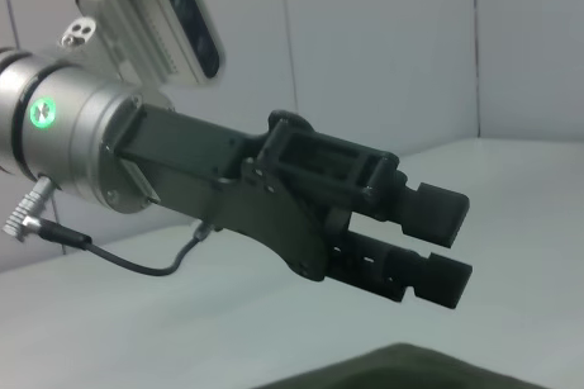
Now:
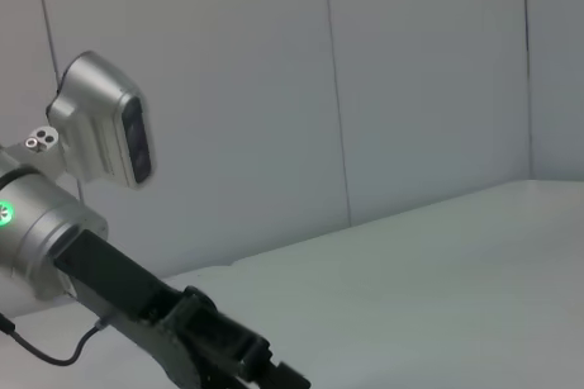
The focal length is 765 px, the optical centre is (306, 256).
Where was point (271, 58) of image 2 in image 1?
[233, 15]
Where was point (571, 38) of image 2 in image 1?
out of view
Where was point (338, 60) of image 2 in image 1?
[299, 15]
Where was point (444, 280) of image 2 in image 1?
[396, 230]
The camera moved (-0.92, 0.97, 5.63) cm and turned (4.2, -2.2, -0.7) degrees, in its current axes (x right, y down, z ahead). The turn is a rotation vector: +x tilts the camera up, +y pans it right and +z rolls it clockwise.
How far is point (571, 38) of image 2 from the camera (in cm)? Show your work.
In image 1: out of view, so can't triangulate
Depth ≈ 118.4 cm
